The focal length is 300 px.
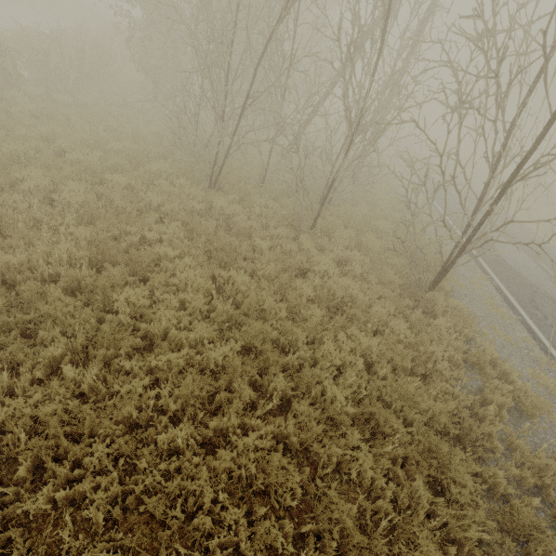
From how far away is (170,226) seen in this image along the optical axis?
7412 mm

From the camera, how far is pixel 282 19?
6.34m

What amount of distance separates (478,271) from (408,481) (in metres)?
9.27

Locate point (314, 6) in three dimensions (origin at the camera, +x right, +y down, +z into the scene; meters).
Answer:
(2.79, -20.61, 22.30)

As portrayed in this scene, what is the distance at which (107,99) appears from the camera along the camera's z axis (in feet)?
42.3

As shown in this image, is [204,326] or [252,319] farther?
[252,319]

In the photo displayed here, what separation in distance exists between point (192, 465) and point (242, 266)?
4458 millimetres

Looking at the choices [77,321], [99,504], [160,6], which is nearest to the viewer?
[99,504]

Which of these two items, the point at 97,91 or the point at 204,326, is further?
the point at 97,91

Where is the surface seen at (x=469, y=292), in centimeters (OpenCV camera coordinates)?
(627, 46, 979)

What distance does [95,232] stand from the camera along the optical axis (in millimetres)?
6552

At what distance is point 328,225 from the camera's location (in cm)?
983

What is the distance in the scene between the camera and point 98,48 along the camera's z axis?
1467cm

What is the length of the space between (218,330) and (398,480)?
3.84 m

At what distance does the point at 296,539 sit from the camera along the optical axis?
377cm

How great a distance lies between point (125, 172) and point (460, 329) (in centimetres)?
1017

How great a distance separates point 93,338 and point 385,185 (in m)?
14.6

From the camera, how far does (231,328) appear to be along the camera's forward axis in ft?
19.6

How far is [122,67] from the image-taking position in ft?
56.1

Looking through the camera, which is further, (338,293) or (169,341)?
(338,293)

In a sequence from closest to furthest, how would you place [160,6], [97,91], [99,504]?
[99,504]
[97,91]
[160,6]

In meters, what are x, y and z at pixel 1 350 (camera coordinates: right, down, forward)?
(-3.75, 0.99, 4.02)

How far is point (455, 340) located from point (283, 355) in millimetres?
4512
